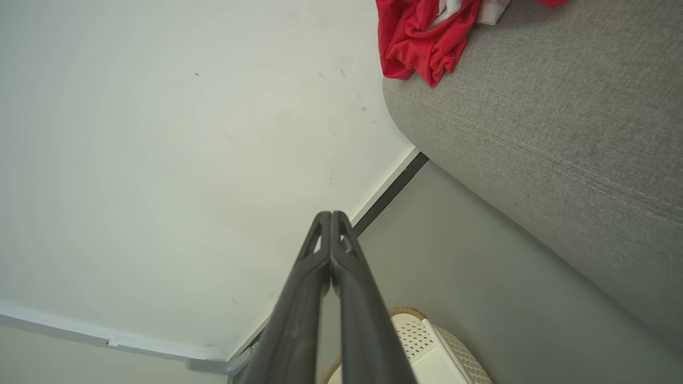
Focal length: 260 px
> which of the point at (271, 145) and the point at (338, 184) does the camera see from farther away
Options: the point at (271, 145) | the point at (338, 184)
the point at (338, 184)
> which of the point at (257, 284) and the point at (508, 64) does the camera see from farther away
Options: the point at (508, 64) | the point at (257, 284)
the point at (257, 284)
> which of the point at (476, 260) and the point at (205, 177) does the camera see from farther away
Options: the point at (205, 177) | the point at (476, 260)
the point at (205, 177)
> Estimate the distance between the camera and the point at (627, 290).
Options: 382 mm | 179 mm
179 mm
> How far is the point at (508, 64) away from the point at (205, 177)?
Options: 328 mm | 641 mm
641 mm
